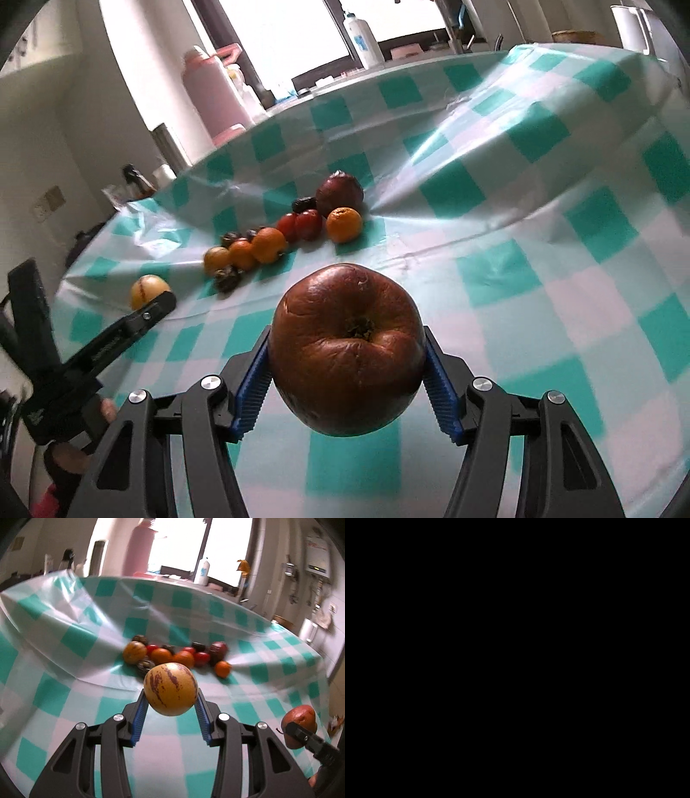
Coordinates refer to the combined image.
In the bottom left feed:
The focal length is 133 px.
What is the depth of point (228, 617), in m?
0.389
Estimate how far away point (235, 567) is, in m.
0.931
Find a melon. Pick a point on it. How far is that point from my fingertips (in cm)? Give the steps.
Where the fingertips would meet: at (171, 694), depth ≈ 13.1 cm
Melon: at (170, 689), depth ≈ 9.1 cm
Forward = object depth - fingertip depth = 9.1 - 13.1 = -4.0 cm
Right of the fingertips ≈ -0.1 cm
Down from the fingertips ≈ -1.4 cm
Distance = sqrt(forward^2 + right^2 + down^2) = sqrt((-4.0)^2 + (-0.1)^2 + (-1.4)^2) = 4.2 cm
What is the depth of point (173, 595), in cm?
34.7
